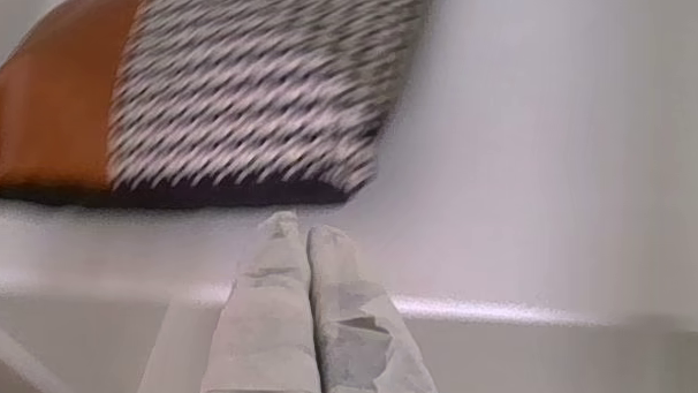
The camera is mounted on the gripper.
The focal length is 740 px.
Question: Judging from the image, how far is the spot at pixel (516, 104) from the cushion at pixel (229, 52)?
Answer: 24.5 cm

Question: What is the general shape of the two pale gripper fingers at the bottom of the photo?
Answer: Long and tapered

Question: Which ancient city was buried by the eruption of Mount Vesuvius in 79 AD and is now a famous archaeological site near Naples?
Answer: Pompeii

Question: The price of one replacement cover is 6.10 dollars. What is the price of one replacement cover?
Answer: The price of one replacement cover is 6.10 dollars.

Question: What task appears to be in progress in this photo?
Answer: The gripper appears to be positioned near a patterned, cushion-like object, possibly to handle it.

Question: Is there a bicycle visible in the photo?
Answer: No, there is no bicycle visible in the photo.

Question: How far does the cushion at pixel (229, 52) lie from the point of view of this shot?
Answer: 57.6 cm

